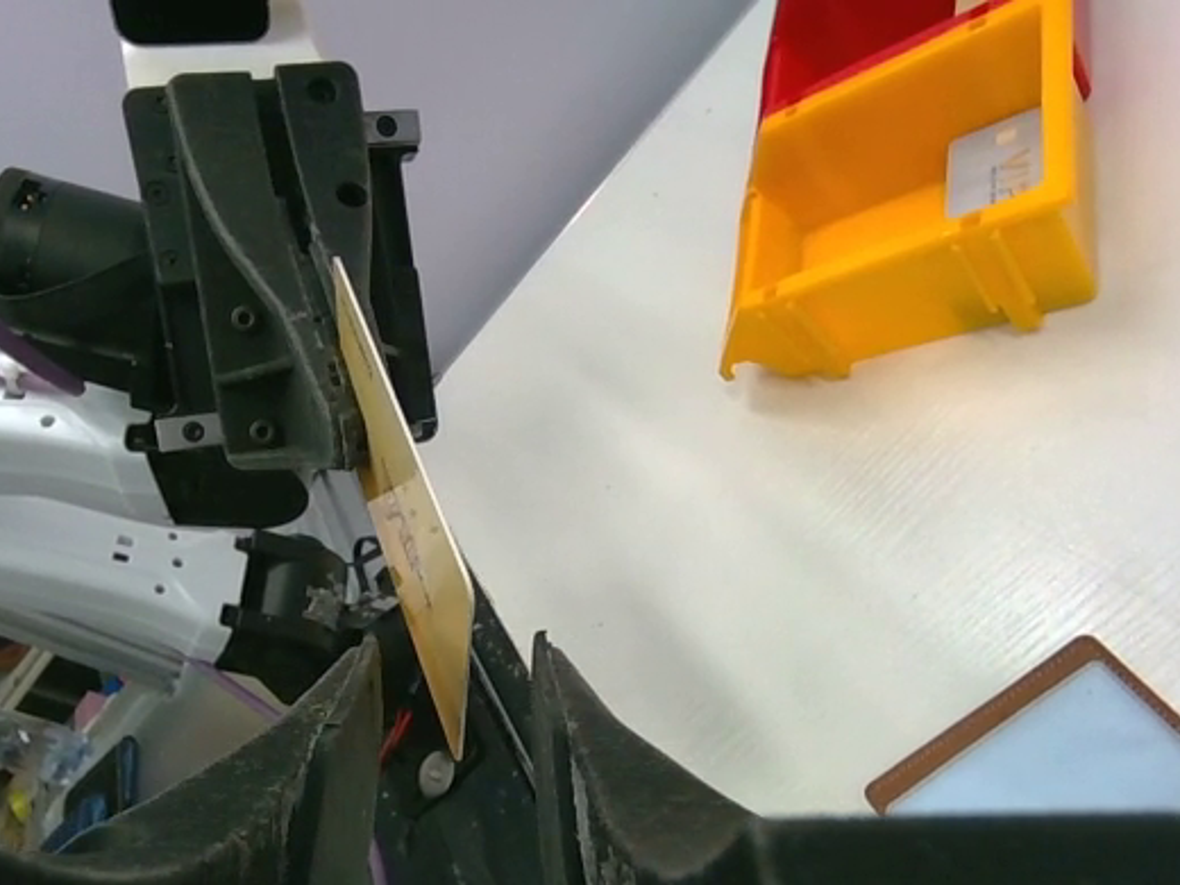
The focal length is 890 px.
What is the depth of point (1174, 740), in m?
0.300
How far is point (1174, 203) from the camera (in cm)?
37.8
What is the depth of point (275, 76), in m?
0.228
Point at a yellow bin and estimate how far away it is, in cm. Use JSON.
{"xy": [922, 203], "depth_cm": 46.5}
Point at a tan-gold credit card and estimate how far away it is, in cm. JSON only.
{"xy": [427, 568], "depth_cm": 15.1}
